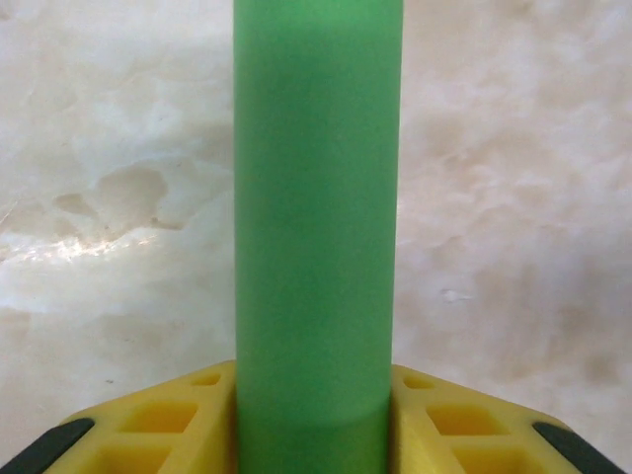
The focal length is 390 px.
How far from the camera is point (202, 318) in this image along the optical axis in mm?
163

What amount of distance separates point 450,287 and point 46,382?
18.3 centimetres

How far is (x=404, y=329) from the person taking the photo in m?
0.192

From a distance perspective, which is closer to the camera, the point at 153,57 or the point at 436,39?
the point at 153,57

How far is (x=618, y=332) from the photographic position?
0.772ft

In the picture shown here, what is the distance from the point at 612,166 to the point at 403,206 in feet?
0.460

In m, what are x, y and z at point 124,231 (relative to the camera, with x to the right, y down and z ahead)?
(-0.073, -0.003, 0.152)

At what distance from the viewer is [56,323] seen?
0.484 feet

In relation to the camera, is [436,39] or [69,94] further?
[436,39]

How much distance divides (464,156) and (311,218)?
0.520 feet

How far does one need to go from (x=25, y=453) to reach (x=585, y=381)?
0.903 feet

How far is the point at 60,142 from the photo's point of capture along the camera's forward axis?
144 mm

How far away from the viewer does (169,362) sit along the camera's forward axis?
161 mm

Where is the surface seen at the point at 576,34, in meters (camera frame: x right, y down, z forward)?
(0.146, -0.113, 0.210)

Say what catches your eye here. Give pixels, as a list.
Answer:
- green band (316, 197)

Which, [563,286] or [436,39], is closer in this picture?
[436,39]

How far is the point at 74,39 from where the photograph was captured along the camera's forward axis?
143 mm

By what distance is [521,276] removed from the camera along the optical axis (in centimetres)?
21.1
